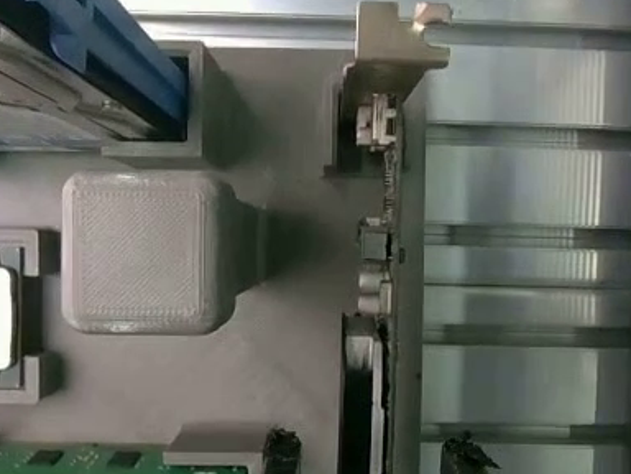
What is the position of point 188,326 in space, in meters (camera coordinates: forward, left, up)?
(0.113, 0.022, -0.016)

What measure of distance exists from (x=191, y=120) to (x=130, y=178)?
0.105 metres

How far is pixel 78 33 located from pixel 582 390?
0.223 meters

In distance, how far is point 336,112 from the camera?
0.213m

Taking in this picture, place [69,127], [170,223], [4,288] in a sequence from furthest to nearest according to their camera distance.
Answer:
[4,288] > [69,127] > [170,223]

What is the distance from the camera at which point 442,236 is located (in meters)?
0.258

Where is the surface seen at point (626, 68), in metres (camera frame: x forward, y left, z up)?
(0.255, -0.125, 0.067)

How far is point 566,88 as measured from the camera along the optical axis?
25.6 centimetres

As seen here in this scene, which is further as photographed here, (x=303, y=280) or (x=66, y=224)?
(x=303, y=280)

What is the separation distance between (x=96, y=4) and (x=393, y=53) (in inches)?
2.50

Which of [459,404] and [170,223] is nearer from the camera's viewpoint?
[170,223]

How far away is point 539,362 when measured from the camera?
25.6cm

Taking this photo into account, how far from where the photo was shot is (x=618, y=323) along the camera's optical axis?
0.254m

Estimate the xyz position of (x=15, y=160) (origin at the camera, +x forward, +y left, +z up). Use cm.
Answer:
(25.4, 11.5, 2.9)

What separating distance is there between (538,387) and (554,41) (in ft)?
0.455

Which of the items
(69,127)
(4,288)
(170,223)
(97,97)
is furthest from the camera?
(4,288)

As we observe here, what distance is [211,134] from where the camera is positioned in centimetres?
22.6

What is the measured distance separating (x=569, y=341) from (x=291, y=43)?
163mm

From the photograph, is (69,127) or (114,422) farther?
(114,422)

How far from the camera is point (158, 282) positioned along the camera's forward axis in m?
0.112

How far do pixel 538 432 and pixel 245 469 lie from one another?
0.118 metres

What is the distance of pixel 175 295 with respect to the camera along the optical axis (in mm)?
112

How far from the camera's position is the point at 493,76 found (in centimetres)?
25.7
